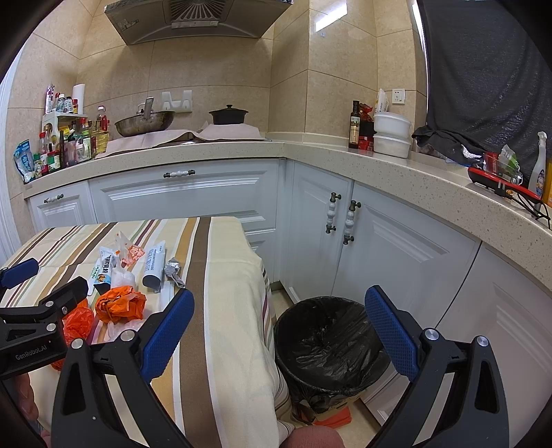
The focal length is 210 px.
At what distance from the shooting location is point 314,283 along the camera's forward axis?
754mm

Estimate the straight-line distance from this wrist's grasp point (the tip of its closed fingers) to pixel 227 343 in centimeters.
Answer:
12.9

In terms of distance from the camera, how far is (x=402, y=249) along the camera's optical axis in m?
0.384

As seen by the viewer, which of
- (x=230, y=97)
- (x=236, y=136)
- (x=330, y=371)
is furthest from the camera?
(x=230, y=97)

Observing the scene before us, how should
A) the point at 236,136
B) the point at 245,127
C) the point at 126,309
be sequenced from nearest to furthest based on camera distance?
the point at 126,309 → the point at 236,136 → the point at 245,127

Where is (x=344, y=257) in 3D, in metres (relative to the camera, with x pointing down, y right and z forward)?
(0.073, 0.185, 0.574)

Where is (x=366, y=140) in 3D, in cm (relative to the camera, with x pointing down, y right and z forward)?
(-43.7, 41.8, 87.9)

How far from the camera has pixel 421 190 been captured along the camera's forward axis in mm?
294

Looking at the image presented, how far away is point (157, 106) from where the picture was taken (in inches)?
35.68

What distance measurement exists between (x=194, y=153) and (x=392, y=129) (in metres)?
0.797

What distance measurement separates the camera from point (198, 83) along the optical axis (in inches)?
38.42

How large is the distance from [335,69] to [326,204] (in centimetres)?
73.2

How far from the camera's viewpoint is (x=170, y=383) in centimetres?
14.7

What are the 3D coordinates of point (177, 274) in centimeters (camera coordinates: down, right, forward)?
(6.4, -15.2, 28.5)

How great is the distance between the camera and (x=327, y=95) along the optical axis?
826mm

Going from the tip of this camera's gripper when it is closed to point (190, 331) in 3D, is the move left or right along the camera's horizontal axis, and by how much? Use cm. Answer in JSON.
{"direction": "left", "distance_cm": 10.5}

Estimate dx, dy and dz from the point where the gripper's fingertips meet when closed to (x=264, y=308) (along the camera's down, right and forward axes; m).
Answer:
(0.086, -0.024, 0.194)

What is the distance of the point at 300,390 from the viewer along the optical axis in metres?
0.320

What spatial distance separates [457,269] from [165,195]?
87.2 centimetres

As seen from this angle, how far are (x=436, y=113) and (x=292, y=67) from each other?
2.505ft

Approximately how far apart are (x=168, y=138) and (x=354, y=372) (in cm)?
94.9

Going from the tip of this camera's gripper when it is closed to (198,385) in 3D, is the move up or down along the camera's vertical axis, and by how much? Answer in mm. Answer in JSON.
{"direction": "down", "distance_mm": 111}

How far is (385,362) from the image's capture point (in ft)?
1.069

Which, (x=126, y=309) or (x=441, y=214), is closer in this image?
(x=126, y=309)

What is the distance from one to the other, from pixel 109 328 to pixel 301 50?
1.197m

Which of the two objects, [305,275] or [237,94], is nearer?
[305,275]
